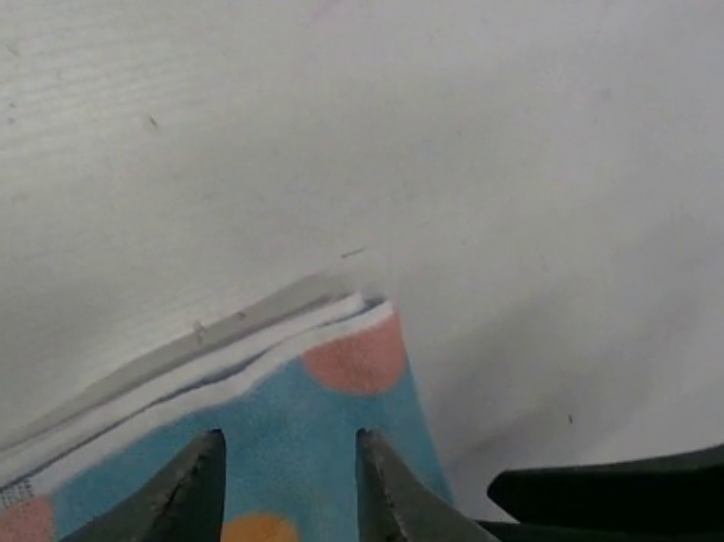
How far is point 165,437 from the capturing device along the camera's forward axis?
218 mm

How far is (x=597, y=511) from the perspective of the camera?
0.797 feet

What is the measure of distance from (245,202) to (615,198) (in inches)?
7.32

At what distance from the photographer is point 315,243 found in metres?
0.248

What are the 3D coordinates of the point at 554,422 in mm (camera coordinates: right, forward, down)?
(86, 322, 68)

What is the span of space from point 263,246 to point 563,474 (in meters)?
0.129

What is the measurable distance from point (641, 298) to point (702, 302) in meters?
0.052

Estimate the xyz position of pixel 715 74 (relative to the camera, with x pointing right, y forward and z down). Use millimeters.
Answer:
(178, 376, -98)

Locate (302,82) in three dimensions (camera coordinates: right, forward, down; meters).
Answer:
(-0.020, 0.243, -0.062)

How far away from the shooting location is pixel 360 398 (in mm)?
257

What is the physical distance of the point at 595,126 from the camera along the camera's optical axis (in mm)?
326

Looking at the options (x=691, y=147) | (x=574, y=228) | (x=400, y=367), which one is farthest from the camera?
(x=691, y=147)

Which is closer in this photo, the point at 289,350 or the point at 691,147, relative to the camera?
the point at 289,350

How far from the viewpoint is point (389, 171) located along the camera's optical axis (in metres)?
0.264

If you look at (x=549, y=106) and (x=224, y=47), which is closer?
(x=224, y=47)

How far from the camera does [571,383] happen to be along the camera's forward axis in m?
0.327

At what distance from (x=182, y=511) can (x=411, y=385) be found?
179 millimetres

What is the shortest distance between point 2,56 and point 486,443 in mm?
223

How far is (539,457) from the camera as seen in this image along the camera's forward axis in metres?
0.319

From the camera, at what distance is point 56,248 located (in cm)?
20.0

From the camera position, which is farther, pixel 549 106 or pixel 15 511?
pixel 549 106

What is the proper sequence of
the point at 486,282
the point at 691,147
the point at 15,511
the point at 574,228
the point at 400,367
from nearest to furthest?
the point at 15,511 → the point at 400,367 → the point at 486,282 → the point at 574,228 → the point at 691,147

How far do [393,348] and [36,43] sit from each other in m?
0.151
